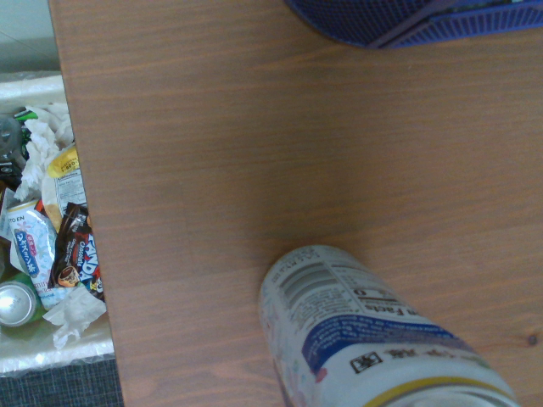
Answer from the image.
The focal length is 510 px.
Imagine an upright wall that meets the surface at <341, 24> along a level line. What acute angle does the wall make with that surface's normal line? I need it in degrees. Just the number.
87
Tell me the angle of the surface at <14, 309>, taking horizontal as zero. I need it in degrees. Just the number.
24
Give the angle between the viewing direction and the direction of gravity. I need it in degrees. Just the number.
10
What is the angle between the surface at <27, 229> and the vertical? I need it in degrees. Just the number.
71
